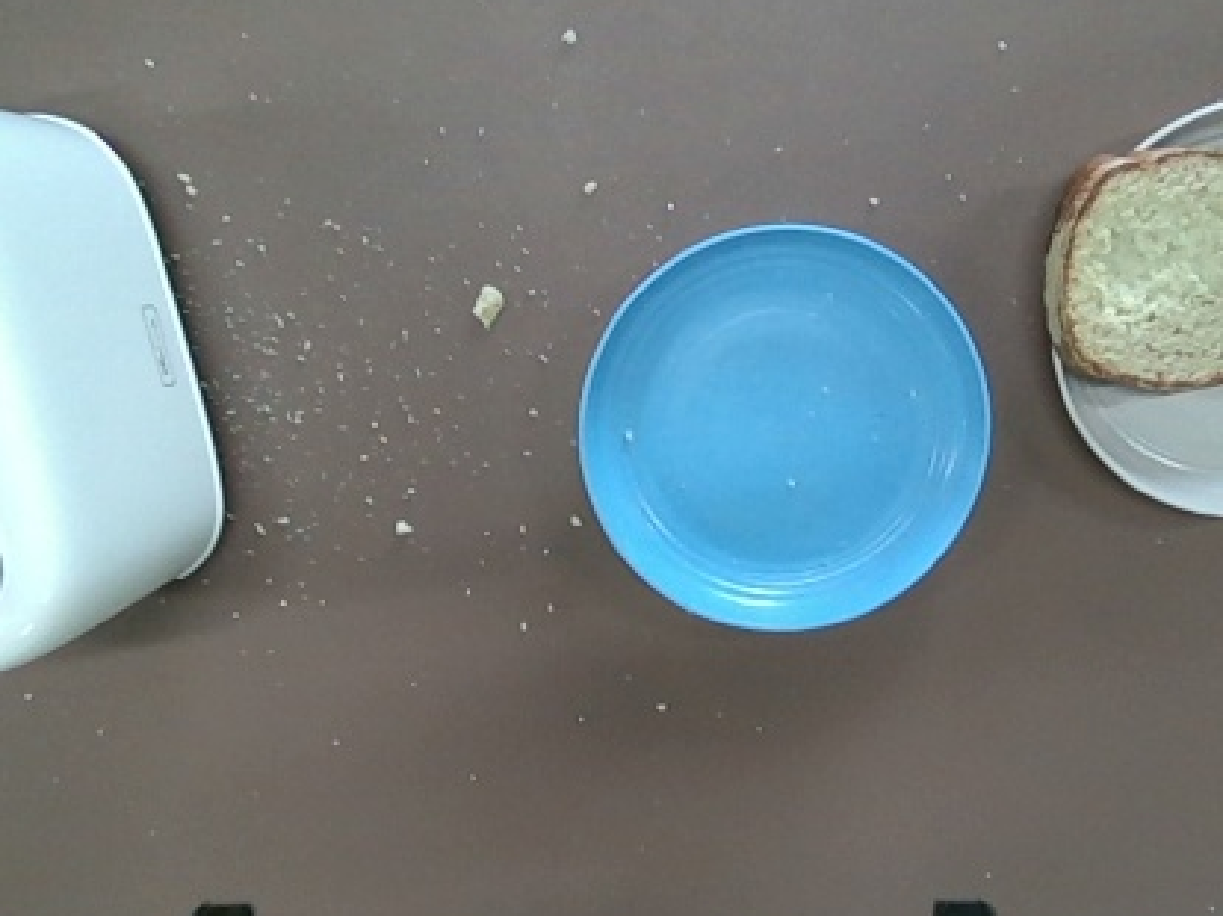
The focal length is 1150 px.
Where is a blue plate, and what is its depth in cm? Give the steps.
Pixel: (784, 438)
Edges: (580, 428), (988, 428)
Size in the image = 988 - 580 = 408 px
Actual size ≈ 19.6 cm
Distance from the camera = focal length × actual size / size in the image = 1150 × 19.6 / 408 = 55.2 cm
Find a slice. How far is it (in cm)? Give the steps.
Pixel: (1189, 258)
Edges: (1197, 149), (1197, 385)
Size in the image = 385 - 149 = 236 px
Actual size ≈ 10.7 cm
Distance from the camera = focal length × actual size / size in the image = 1150 × 10.7 / 236 = 52.1 cm
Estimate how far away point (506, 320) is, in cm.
56.2
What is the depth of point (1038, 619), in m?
0.593
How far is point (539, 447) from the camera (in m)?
0.576
